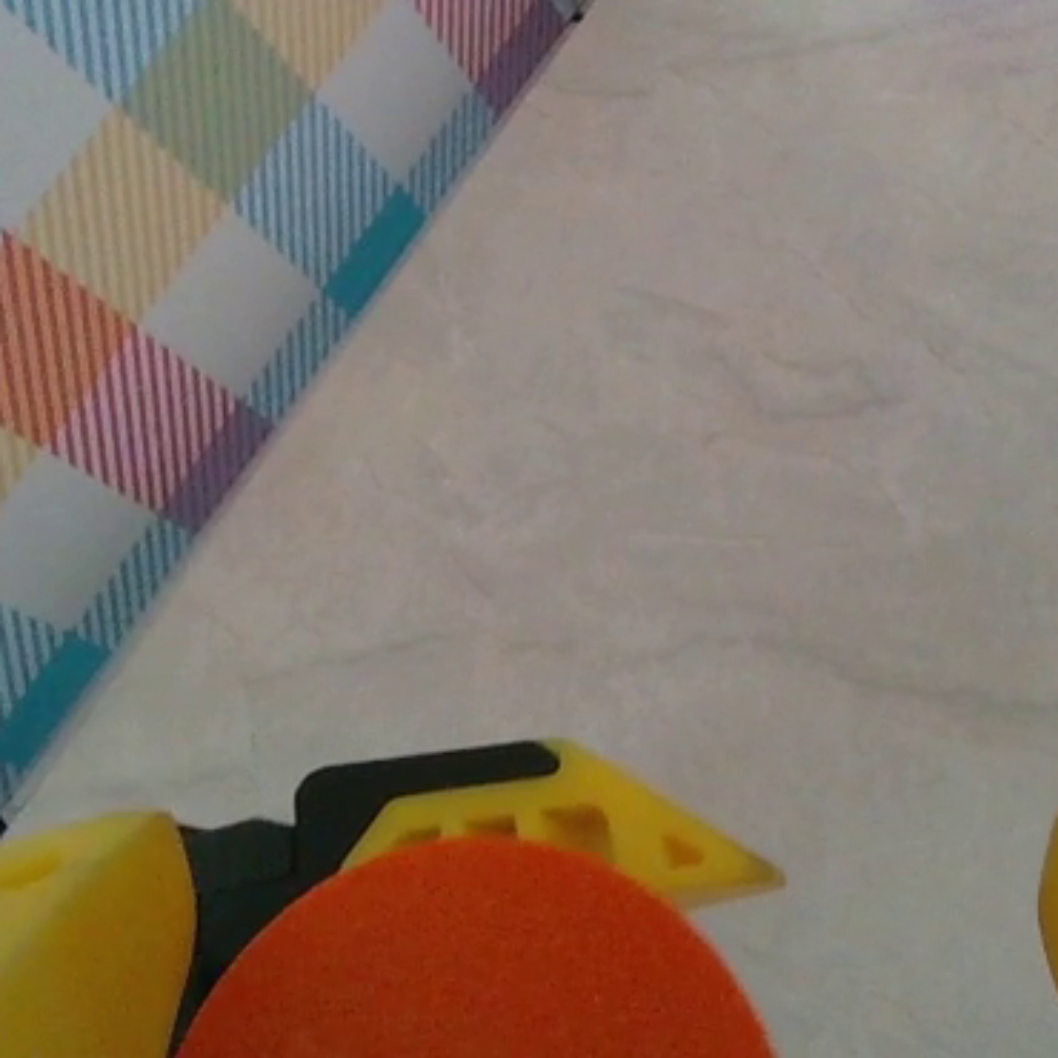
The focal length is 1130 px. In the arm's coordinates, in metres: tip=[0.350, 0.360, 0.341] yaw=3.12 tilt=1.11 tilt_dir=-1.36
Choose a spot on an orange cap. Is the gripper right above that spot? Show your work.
Orange cap: pixel (476, 996)
Going straight down, the gripper lands at: (608, 868)
Gap right in the picture ≈ -0.009 m
Gap up in the picture ≈ -0.010 m
Picture right, in the arm's axes = (cos(yaw), sin(yaw)) = (cos(3.12), sin(3.12)) = (-1.000, 0.022)
Picture up, in the arm's axes = (-sin(yaw), cos(yaw)) = (-0.022, -1.000)
Move = gap right × picture right + gap up × picture up = -0.009 × (-1.000, 0.022) + (-0.010) × (-0.022, -1.000) = (0.009, 0.010) m
Goal = tip + move = (0.350, 0.360) + (0.009, 0.010) = (0.359, 0.370) m
Length of the move = √(0.009² + 0.010²) = 0.013 m
Lined up (within 0.02 m)? 0.013 < 0.02, so yes
